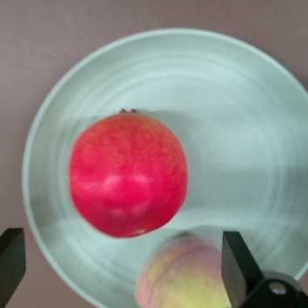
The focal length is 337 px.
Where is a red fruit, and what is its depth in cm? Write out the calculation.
Pixel: (127, 173)
Edges: (72, 199), (183, 150)
Size in the image = √((183 - 72)² + (199 - 150)²) = 121 px
True size ≈ 7.8 cm
Distance from the camera = focal length · true size / size in the image = 337 · 7.8 / 121 = 21.7 cm
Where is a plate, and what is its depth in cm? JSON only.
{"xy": [251, 140], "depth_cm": 26.3}
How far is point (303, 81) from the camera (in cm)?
25.9
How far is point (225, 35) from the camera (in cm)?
23.6
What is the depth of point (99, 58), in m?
0.246
